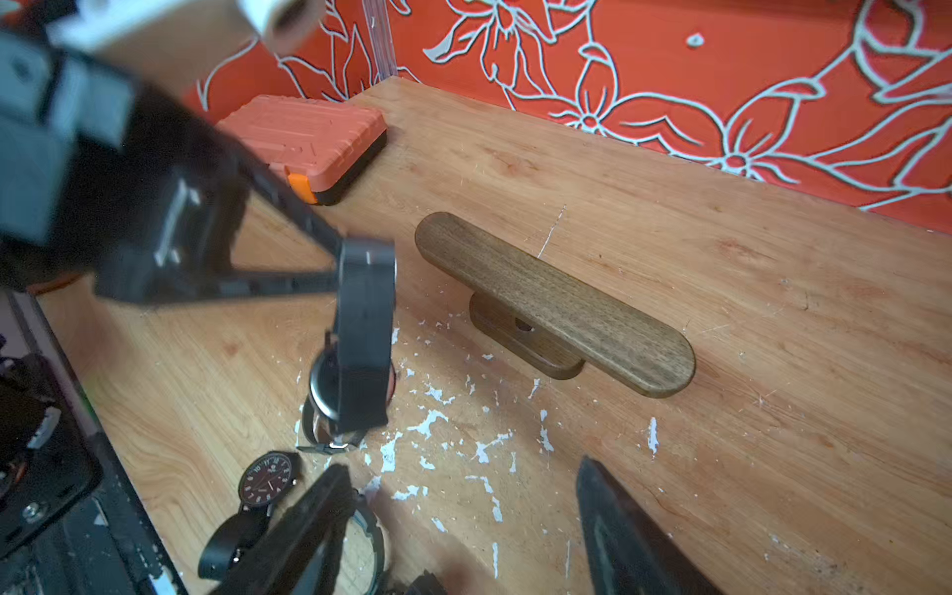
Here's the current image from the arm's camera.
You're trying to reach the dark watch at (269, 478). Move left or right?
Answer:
Left.
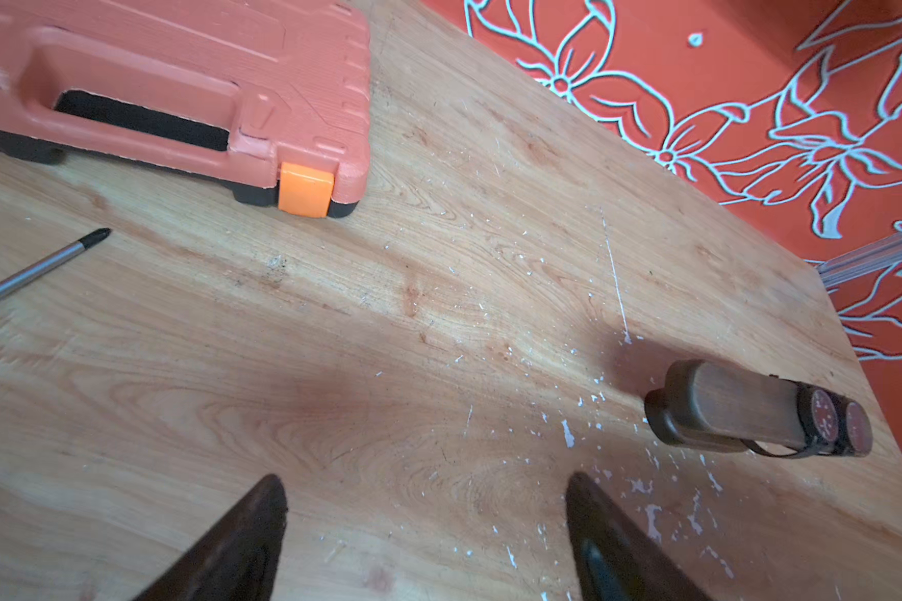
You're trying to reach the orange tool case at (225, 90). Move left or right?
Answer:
Left.
